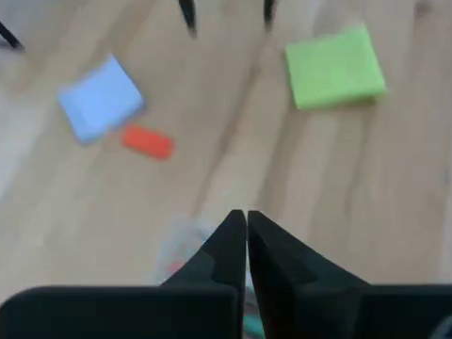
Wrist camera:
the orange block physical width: 0.02 m.
